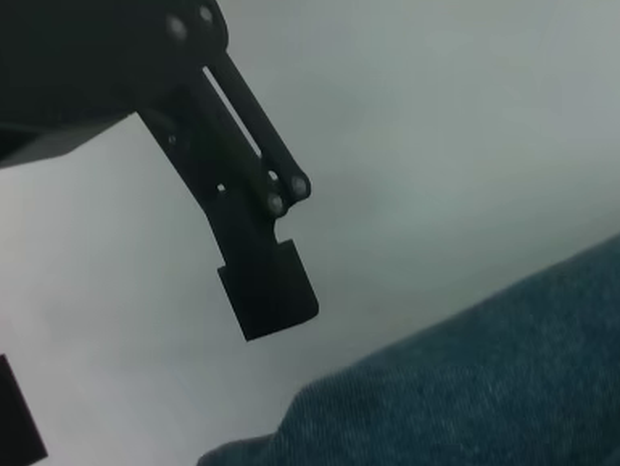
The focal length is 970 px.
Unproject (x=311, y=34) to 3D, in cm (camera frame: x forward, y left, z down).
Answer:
(34.6, -0.1, -7.0)

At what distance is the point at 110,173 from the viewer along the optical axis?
32.6cm

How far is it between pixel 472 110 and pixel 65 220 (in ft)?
0.452

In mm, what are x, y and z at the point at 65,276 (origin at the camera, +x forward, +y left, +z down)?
(310, 76, 14)

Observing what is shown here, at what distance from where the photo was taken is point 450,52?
1.108ft

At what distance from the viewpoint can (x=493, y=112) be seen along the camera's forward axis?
325 millimetres

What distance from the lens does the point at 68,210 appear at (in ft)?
1.052

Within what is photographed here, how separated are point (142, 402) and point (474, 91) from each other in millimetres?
149

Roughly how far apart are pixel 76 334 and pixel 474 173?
0.134 metres

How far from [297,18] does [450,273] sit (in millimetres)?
112

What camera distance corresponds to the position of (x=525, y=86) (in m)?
0.329

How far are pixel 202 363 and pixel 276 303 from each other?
0.257 ft

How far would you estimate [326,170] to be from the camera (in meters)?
0.320

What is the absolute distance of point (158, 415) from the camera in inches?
11.30

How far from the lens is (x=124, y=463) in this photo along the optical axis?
0.925 ft

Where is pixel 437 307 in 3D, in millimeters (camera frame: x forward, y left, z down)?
(295, -39, 23)

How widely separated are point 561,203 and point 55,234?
0.529 feet

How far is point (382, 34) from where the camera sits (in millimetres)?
344
